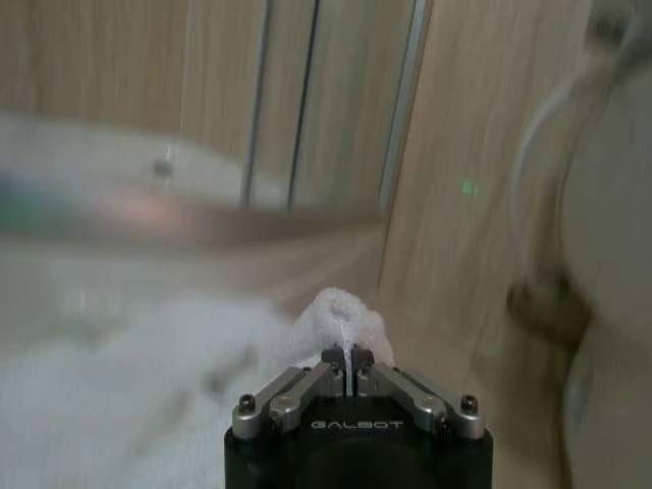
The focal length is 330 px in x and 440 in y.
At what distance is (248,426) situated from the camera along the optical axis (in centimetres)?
13.3

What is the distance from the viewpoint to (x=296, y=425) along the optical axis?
0.139 metres

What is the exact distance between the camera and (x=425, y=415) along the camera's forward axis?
134 mm
